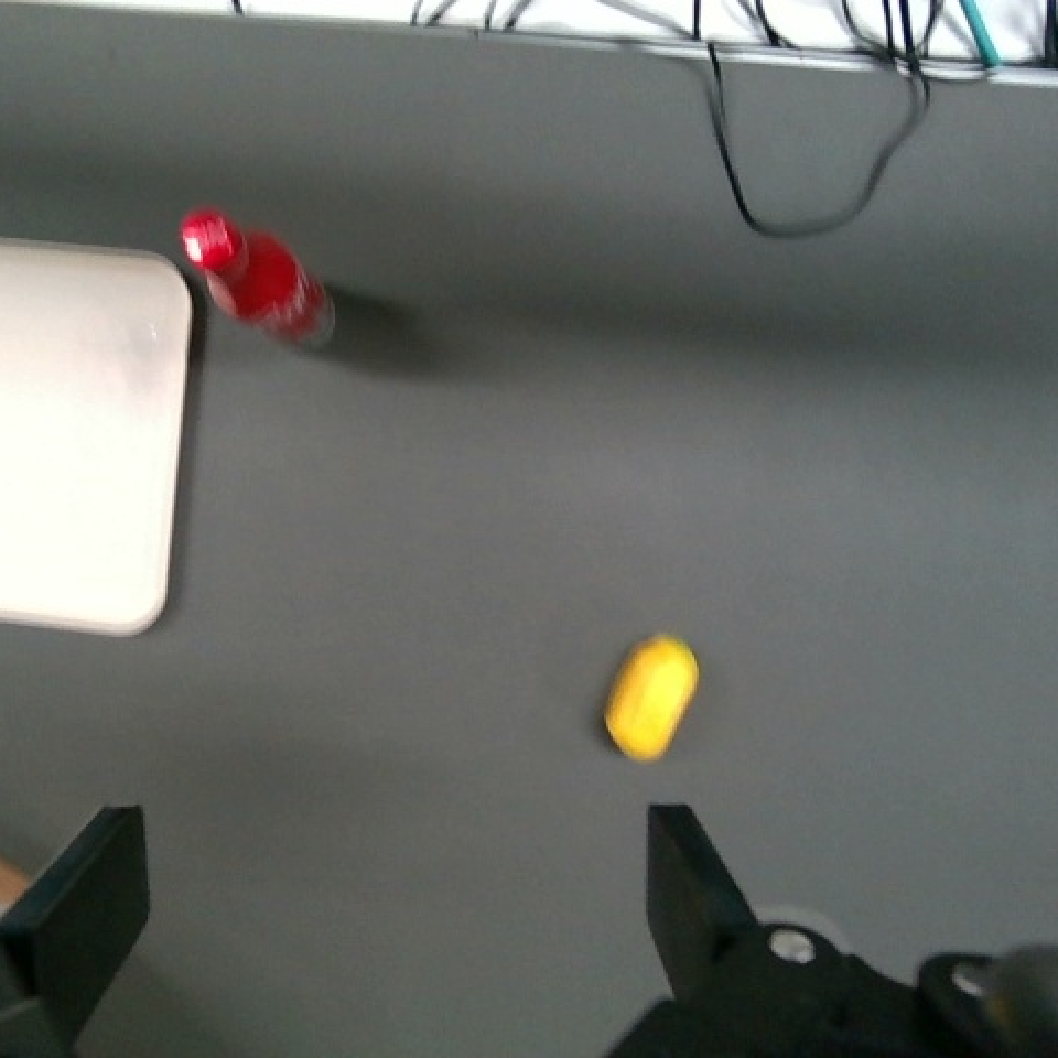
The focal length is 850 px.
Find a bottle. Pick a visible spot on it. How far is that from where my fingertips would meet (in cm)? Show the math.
Where the fingertips would meet: at (386, 822), depth ≈ 15.5 cm
Bottle: at (261, 285), depth ≈ 46.5 cm
Ahead = object depth - fingertip depth = 46.5 - 15.5 = 31.0 cm
Right of the fingertips ≈ -8.8 cm
Down from the fingertips ≈ -18.8 cm
Straight-line distance = √(ahead² + right² + down²) = √(31.0² + (-8.8)² + (-18.8)²) = 37.3 cm
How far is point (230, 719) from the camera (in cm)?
60.8
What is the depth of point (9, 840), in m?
0.620
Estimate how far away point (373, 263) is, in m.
0.591
